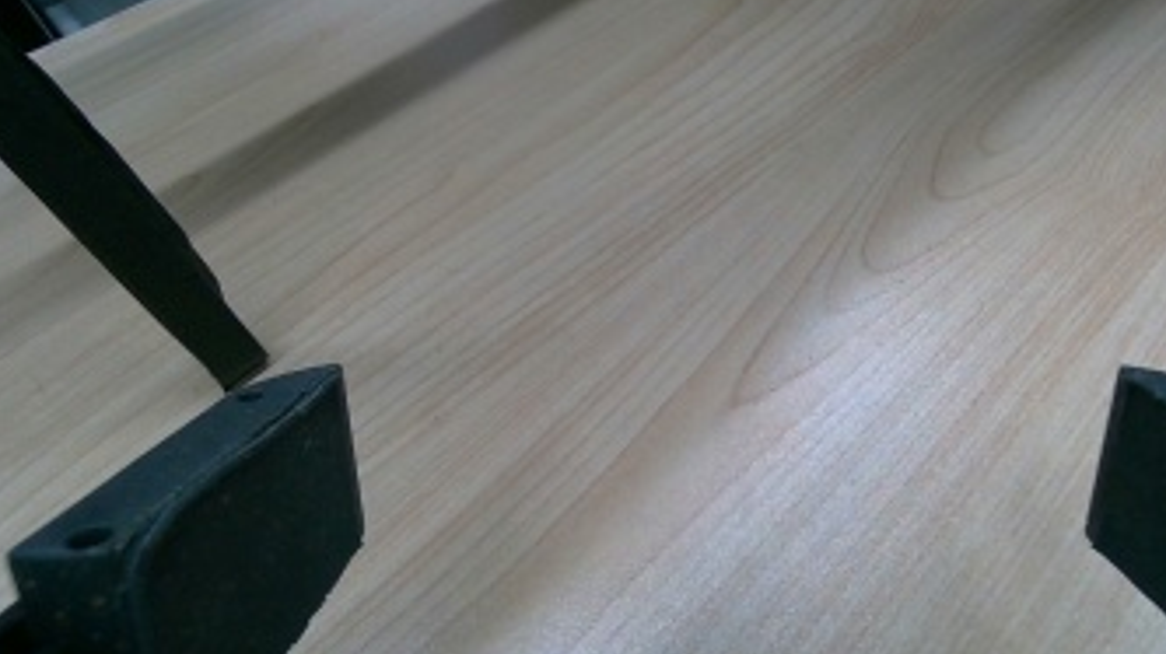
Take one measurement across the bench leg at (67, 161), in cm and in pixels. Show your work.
Real span ≈ 1.5 cm
Edges: (32, 191), (100, 135)
Span in pixels = √((100 - 32)² + (191 - 135)²) = 88 px
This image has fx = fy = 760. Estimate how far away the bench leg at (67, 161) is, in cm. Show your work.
Depth = focal length × real span / span in pixels = 760 × 1.5 / 88 = 13.0 cm
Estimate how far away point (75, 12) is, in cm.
142.4
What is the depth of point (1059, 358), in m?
0.142
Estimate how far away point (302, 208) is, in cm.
23.5
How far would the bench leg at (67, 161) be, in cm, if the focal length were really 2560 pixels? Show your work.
Depth = focal length × real span / span in pixels = 2560 × 1.5 / 88 = 43.6 cm
